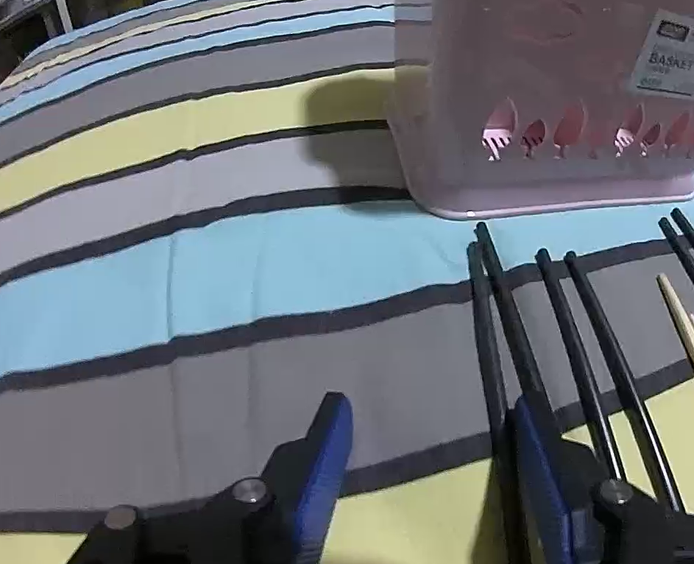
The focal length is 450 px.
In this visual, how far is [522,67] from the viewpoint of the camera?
0.393ft

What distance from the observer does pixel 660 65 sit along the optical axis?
0.376 feet

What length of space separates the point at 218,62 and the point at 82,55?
17.4cm

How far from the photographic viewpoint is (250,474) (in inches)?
4.51

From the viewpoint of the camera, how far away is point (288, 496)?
0.080 meters

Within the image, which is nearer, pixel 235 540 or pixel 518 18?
pixel 235 540

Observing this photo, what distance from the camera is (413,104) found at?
0.160 meters

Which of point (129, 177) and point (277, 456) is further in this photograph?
point (129, 177)

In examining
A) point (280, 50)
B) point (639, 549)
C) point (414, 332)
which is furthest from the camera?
point (280, 50)

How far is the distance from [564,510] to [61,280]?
0.185 metres

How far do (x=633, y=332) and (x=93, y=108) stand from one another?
30.4cm

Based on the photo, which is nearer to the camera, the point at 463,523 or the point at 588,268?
the point at 463,523

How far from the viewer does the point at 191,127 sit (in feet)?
0.684

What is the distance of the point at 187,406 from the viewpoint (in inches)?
5.01

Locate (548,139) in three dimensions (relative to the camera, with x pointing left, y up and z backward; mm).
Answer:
(-69, 51, -143)

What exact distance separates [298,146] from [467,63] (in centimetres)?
9.2

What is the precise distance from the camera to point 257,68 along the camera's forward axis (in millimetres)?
241

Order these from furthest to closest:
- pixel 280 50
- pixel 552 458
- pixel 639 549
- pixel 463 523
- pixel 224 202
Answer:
pixel 280 50 → pixel 224 202 → pixel 463 523 → pixel 552 458 → pixel 639 549

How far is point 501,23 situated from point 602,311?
0.321 feet

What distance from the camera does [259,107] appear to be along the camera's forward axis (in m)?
0.214

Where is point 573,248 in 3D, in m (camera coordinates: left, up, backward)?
(-0.083, 0.013, -0.152)

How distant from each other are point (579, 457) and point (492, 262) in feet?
0.267

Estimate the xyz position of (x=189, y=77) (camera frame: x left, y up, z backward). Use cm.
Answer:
(9.9, 12.0, -24.2)
